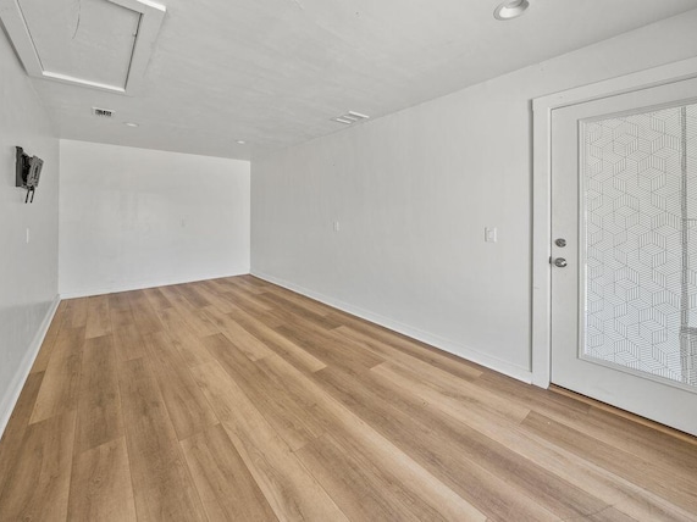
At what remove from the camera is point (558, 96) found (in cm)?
220

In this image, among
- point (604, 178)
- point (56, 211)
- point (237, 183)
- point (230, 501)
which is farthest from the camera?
point (237, 183)

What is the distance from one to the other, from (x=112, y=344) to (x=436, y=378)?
9.81ft

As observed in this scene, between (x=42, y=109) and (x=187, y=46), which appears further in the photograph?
(x=42, y=109)

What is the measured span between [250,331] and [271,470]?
1893mm

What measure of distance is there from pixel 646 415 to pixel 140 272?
622 cm

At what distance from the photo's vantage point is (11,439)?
158 centimetres

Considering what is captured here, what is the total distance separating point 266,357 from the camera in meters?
2.65

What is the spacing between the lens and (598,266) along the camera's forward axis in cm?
215

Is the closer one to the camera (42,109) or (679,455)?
(679,455)

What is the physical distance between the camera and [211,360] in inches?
101

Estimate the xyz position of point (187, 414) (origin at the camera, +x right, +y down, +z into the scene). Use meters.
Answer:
(-1.02, 0.97, 1.87)

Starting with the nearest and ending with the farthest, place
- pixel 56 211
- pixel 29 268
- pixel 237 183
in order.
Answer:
1. pixel 29 268
2. pixel 56 211
3. pixel 237 183

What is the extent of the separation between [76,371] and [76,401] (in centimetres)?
52

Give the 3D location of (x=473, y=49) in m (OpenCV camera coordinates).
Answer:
(0.83, -1.43, 2.10)

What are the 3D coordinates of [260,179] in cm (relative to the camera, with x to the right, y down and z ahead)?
(-170, -154, 572)

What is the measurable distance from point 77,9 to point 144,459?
244cm

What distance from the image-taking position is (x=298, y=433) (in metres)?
1.75

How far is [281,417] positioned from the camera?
6.16 feet

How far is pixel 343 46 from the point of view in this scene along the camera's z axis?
79.9 inches

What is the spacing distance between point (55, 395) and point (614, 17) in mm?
4208

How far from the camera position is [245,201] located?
616 centimetres

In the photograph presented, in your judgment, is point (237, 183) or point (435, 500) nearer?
point (435, 500)
